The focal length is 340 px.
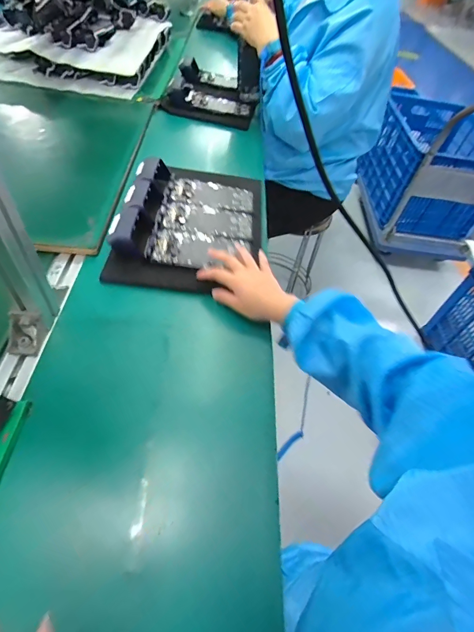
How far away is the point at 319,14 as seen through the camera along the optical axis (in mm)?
801

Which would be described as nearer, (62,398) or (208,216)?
(62,398)

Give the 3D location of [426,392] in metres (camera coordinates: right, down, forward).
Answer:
(0.157, 0.063, 0.282)

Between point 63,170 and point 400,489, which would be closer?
point 400,489

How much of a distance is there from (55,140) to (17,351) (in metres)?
0.785

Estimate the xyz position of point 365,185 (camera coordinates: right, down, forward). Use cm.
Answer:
(82.3, -84.0, 219.3)

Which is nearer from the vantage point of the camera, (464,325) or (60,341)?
(60,341)

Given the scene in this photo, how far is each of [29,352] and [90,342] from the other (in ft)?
0.233

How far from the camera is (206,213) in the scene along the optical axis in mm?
628

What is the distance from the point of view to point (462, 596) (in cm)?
15.2

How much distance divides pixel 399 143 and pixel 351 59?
126.9 cm

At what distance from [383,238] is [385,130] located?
2.049 feet

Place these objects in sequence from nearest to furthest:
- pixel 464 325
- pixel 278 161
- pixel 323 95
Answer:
1. pixel 323 95
2. pixel 278 161
3. pixel 464 325

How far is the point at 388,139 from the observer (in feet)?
6.160

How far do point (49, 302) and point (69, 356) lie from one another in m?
0.074

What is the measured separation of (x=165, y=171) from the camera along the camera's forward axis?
2.221 feet

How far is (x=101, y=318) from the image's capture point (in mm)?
478

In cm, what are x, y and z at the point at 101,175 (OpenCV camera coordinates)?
(-40.3, -41.8, 101.8)

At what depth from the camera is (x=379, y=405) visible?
385mm

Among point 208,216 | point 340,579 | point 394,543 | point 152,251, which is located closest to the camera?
point 394,543

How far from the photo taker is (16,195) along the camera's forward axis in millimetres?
987

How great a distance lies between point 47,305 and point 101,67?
0.774 meters

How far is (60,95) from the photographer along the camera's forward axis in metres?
0.901
